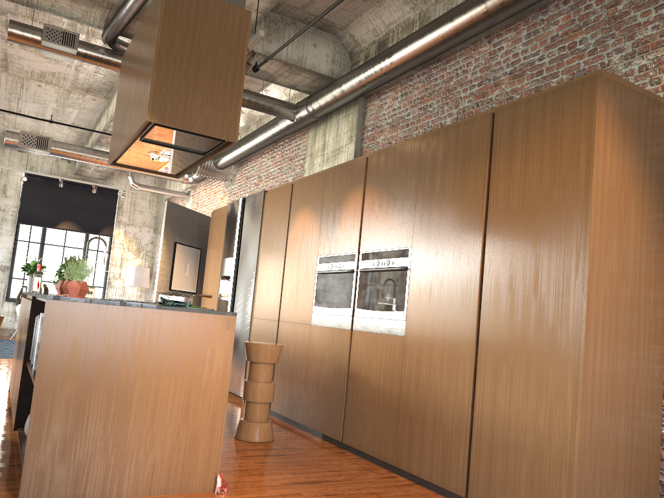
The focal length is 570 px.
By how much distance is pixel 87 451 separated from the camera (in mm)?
3631

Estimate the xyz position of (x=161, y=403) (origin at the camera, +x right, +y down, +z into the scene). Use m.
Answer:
(-1.15, 0.91, 3.87)

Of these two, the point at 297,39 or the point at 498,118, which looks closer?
the point at 498,118

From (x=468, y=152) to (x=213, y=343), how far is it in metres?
2.50

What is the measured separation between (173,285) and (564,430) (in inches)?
328

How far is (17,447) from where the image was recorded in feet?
15.4

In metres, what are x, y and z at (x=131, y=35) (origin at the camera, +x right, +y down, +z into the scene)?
(-2.58, -2.99, 7.42)

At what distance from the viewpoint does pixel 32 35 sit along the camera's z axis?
6.93m

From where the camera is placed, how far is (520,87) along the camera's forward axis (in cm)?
547

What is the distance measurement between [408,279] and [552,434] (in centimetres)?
190

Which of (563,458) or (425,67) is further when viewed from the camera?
(425,67)

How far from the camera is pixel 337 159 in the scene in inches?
323

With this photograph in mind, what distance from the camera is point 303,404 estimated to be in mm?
6508

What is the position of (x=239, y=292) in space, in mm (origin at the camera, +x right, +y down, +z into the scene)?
(-1388, 369, 8631)

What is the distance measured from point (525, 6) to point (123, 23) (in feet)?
14.9

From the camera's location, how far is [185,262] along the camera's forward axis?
36.0ft

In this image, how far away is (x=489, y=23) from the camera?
5444mm

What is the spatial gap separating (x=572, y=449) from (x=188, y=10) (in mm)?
3908

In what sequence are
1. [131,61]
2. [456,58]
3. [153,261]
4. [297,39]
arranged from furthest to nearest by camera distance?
[153,261] → [297,39] → [456,58] → [131,61]

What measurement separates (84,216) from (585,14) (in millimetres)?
14797

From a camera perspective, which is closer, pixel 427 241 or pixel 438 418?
pixel 438 418

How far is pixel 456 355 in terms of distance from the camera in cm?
447

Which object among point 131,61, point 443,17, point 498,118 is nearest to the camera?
point 498,118
